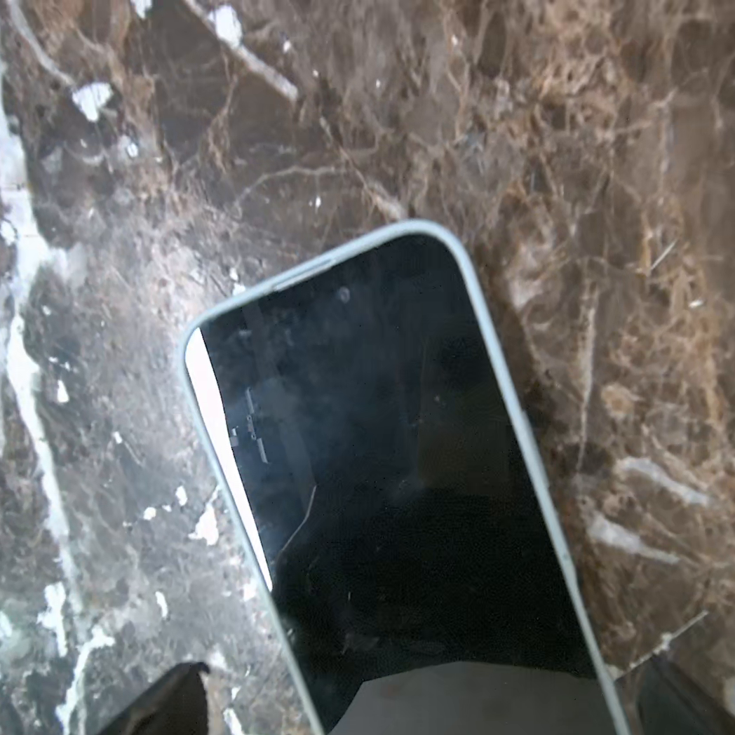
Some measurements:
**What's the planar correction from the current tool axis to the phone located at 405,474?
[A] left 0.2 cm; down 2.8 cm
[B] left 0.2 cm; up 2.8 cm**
[B]

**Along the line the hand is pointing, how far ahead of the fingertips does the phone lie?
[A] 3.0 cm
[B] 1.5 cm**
[A]

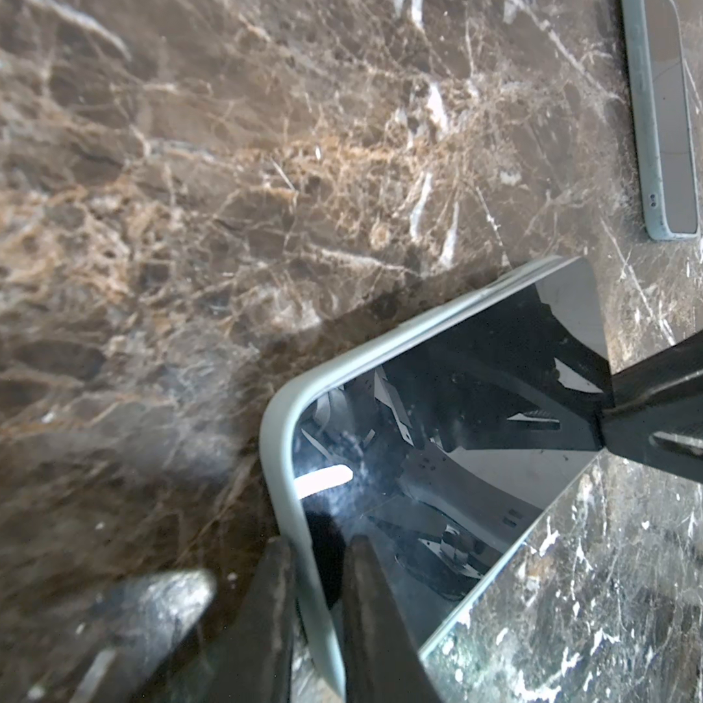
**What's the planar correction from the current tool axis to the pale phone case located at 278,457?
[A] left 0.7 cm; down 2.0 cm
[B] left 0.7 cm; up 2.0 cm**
[B]

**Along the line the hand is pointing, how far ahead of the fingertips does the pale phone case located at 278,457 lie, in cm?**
0.9 cm.

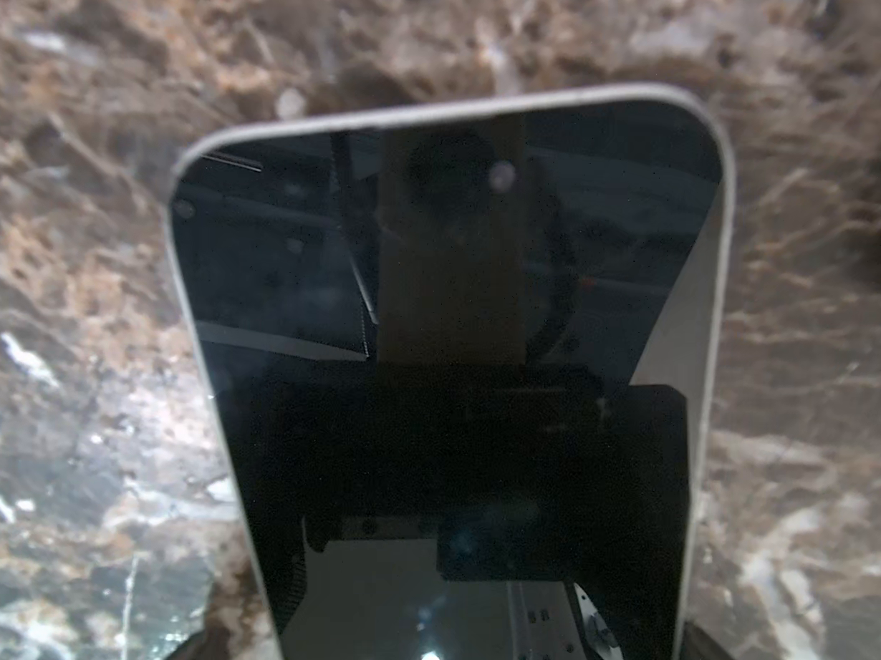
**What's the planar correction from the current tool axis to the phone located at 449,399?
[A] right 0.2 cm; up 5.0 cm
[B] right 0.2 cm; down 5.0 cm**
[A]

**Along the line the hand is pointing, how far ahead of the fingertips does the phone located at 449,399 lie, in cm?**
0.7 cm.

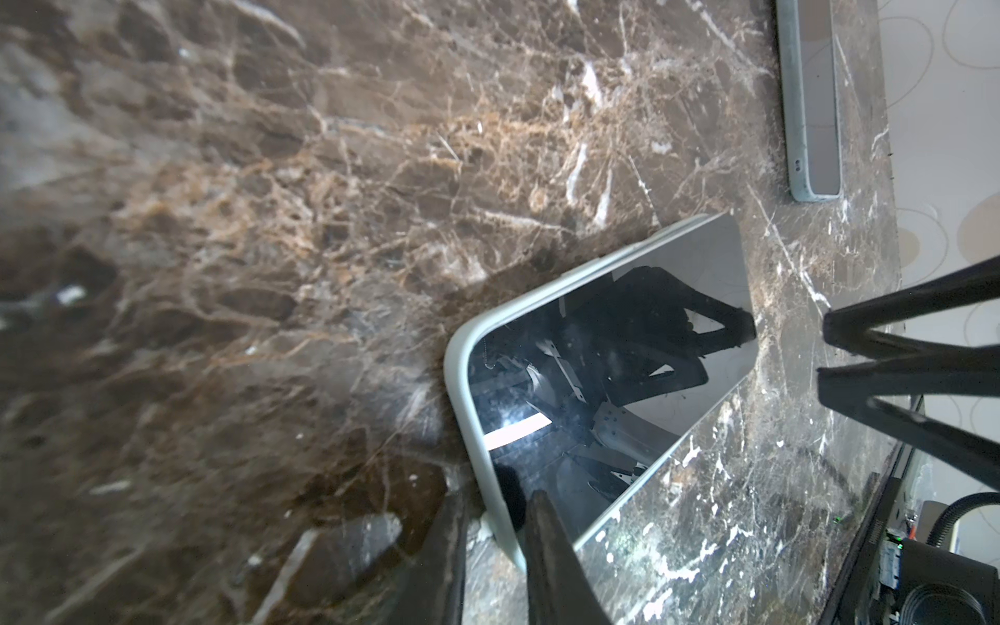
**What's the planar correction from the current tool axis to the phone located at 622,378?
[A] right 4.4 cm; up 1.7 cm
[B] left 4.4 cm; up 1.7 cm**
[A]

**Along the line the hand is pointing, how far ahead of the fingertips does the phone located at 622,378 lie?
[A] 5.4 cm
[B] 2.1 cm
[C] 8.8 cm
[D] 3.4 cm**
[D]

